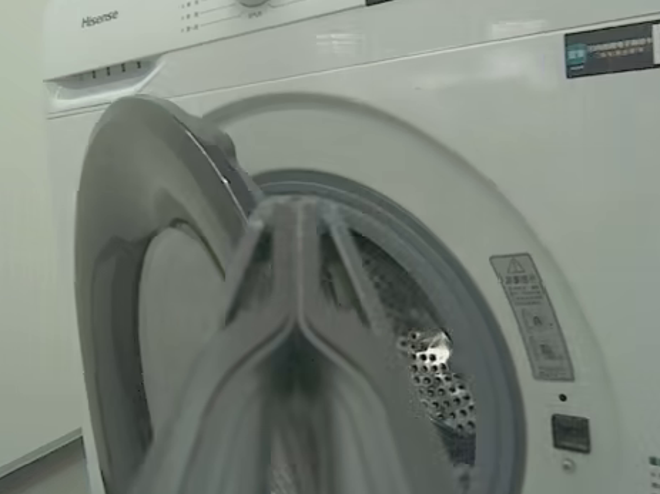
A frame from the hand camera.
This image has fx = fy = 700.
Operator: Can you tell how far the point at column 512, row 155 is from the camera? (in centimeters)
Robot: 39.8
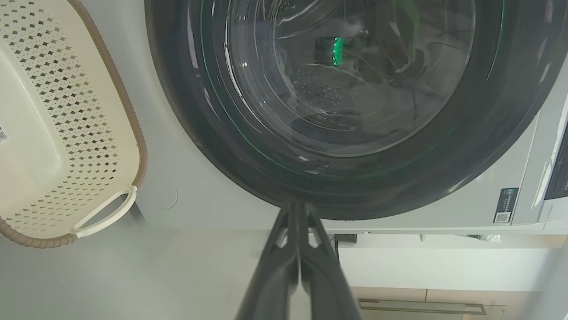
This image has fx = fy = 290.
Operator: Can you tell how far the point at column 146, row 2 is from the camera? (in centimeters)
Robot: 34.3
